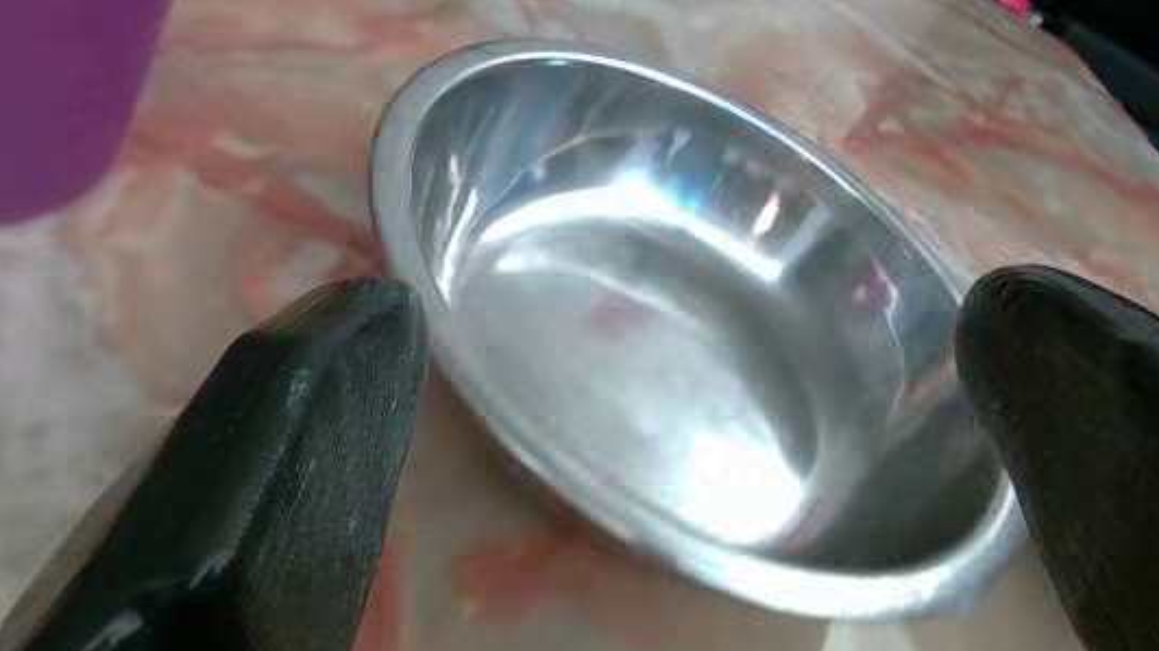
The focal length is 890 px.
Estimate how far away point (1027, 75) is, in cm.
73.3
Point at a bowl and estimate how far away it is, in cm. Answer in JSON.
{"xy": [691, 323], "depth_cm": 25.5}
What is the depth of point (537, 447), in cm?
14.8
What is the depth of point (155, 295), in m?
0.185
